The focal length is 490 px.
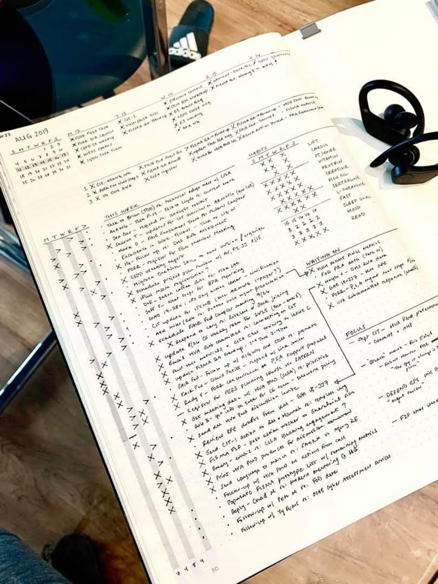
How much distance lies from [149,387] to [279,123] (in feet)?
0.81

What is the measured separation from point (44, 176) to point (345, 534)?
47cm

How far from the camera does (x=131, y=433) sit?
0.35 meters

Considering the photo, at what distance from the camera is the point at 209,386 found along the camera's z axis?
36 centimetres

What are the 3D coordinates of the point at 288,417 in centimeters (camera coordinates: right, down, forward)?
(5, 9, 35)

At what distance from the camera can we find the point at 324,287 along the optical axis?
0.38 m

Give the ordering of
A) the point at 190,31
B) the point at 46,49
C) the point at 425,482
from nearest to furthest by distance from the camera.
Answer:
the point at 425,482
the point at 46,49
the point at 190,31

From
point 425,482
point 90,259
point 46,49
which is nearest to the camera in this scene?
point 425,482

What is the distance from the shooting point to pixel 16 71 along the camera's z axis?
52 cm

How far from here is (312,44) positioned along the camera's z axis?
17.9 inches

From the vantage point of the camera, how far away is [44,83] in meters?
0.53

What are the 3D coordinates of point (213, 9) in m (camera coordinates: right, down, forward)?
(-0.01, -0.37, 0.63)

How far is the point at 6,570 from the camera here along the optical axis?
47 centimetres

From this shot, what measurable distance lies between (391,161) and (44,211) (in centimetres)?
30

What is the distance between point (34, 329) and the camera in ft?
2.38

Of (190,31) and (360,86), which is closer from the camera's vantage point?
(360,86)

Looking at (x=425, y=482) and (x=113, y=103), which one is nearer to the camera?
(x=425, y=482)

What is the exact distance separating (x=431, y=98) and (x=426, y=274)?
0.17 m

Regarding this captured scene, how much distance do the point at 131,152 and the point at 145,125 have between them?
1.2 inches

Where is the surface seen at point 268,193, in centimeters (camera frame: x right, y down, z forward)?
(4, -8, 41)

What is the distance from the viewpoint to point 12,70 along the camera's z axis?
52 centimetres

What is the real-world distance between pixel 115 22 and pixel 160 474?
48cm

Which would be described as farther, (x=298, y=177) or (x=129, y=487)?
(x=298, y=177)
